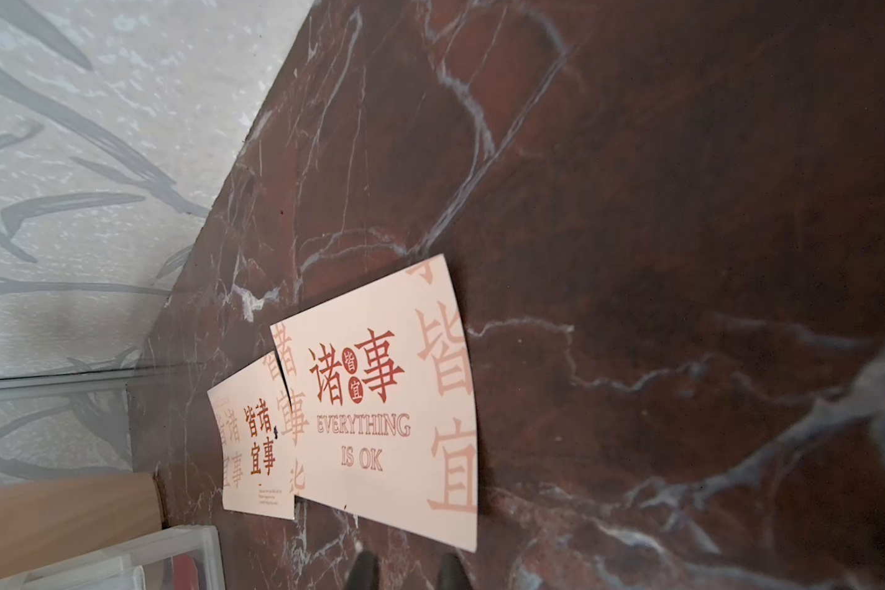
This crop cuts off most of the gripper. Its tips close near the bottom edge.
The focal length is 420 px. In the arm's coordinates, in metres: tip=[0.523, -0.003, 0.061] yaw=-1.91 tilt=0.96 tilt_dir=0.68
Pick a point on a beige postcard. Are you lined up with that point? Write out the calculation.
Beige postcard: pixel (373, 353)
Spot straight below the gripper: (533, 506)
Gap right in the picture ≈ -0.079 m
Gap up in the picture ≈ 0.039 m
Picture right, in the arm's axes = (cos(yaw), sin(yaw)) = (cos(-1.91), sin(-1.91)) = (-0.333, -0.943)
Picture up, in the arm's axes = (-sin(yaw), cos(yaw)) = (0.943, -0.333)
Move = gap right * picture right + gap up * picture up = -0.079 * (-0.333, -0.943) + 0.039 * (0.943, -0.333) = (0.063, 0.062) m
Goal = tip + move = (0.523, -0.003) + (0.063, 0.062) = (0.586, 0.059) m
Length of the move = sqrt(0.063^2 + 0.062^2) = 0.088 m
Lined up (within 0.02 m)? 0.088 >= 0.02, so no
